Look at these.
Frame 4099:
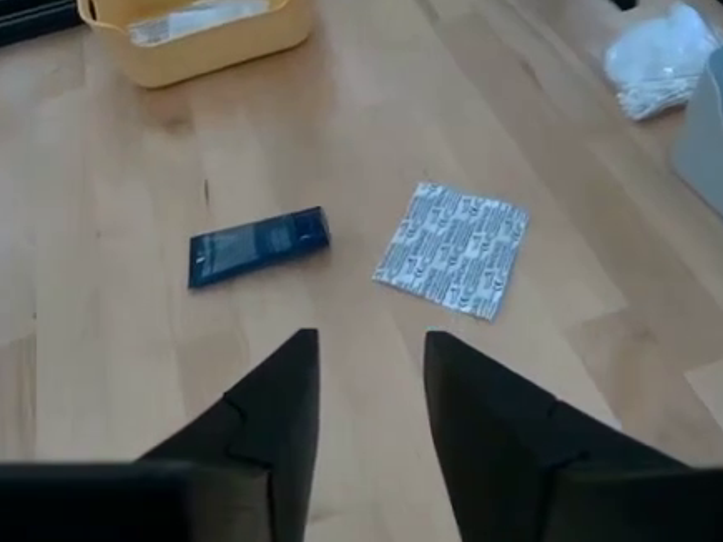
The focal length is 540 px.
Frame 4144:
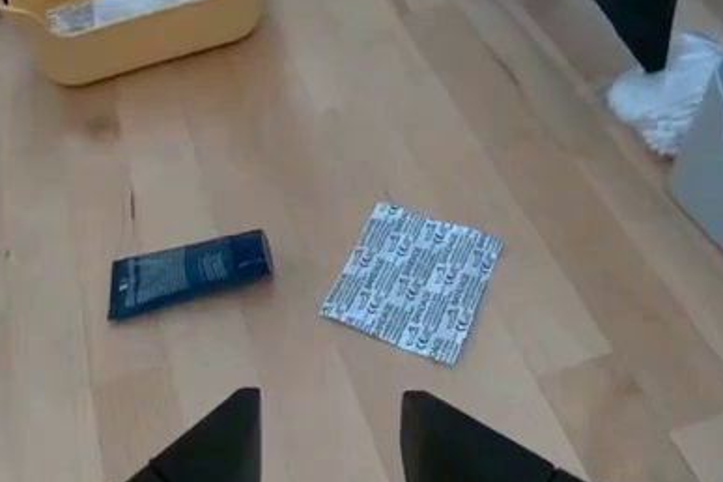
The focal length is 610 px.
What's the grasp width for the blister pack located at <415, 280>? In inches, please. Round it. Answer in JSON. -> {"result_in": 3}
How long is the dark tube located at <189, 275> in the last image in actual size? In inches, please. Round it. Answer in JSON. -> {"result_in": 4}
